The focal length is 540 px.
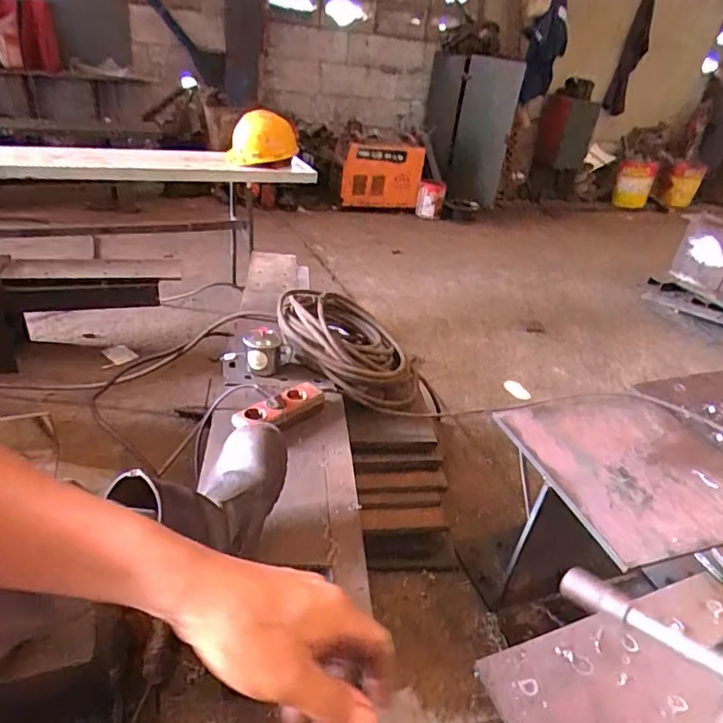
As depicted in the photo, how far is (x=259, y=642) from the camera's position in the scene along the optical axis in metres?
0.296

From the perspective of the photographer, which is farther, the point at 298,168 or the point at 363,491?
the point at 298,168

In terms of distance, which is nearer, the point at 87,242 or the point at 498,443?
the point at 498,443

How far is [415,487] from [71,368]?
1.220m

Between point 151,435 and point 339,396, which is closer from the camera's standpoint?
point 339,396

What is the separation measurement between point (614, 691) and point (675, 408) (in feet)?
2.626

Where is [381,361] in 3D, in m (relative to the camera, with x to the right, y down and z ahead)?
(0.048, -0.001, 1.313)

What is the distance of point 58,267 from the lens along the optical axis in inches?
68.95

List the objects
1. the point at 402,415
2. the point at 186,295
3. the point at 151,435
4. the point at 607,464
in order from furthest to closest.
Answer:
1. the point at 186,295
2. the point at 151,435
3. the point at 402,415
4. the point at 607,464

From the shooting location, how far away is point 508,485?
1519 mm

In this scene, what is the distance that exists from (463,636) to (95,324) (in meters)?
1.702

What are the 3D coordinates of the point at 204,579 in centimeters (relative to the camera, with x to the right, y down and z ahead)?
(-8.8, 12.1, 30.2)

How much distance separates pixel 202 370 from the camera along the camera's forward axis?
1.775 metres

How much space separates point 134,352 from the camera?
2.012 metres

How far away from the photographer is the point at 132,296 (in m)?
1.823

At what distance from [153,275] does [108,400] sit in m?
0.430

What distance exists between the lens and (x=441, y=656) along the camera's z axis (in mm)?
1068

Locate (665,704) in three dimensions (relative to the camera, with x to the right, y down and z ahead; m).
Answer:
(0.356, 0.401, 0.632)

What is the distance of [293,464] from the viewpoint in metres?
0.937

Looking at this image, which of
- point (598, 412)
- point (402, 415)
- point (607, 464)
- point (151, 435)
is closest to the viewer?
point (607, 464)

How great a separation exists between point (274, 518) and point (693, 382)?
115.6 cm

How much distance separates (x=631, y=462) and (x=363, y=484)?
549 mm

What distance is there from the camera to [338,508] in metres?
0.878
